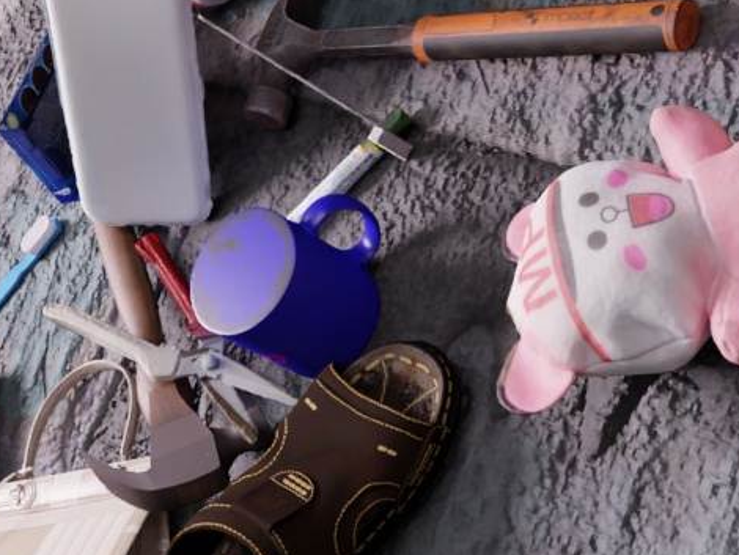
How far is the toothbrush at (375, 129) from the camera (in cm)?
85.0
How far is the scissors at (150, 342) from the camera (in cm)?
91.2
